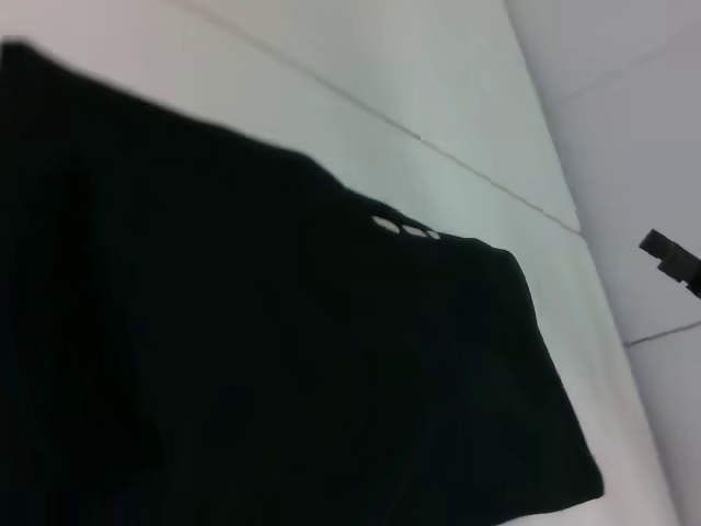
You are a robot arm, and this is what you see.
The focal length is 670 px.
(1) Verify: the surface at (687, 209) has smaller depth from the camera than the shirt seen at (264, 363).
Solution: No
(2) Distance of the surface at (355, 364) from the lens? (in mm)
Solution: 396 mm
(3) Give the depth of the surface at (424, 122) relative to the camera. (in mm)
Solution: 635 mm
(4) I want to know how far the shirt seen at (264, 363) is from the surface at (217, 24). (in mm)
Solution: 220 mm
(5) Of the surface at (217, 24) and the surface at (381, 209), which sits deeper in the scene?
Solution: The surface at (381, 209)
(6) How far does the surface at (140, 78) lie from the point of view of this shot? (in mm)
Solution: 342 mm
